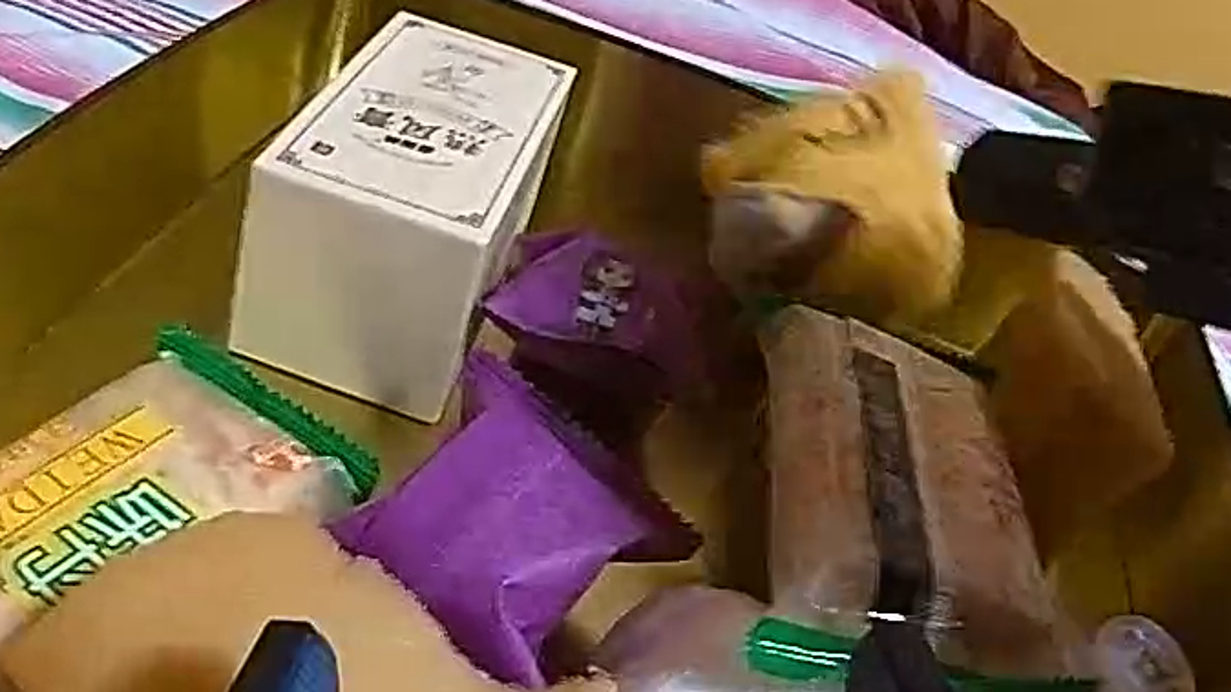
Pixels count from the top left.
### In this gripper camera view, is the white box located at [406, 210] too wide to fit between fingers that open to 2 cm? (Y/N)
Y

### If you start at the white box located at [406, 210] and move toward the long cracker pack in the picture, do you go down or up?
down

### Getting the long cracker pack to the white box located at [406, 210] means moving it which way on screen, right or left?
left

